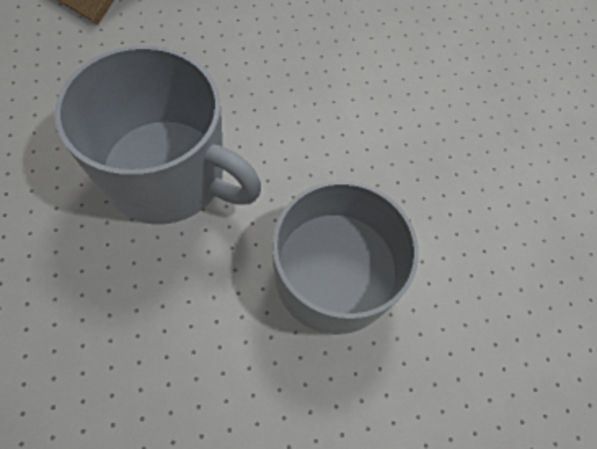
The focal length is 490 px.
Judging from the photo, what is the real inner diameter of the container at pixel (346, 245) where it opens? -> 65 millimetres
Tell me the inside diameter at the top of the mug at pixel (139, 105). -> 70 millimetres
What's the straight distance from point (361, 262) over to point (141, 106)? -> 153 millimetres
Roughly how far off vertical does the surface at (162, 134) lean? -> 90°
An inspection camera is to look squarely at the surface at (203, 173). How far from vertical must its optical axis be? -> 86°
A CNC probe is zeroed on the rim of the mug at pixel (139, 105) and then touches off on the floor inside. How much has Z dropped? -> 57 millimetres
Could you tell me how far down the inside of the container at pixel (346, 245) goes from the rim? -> 34 millimetres
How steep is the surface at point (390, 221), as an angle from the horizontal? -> 88°
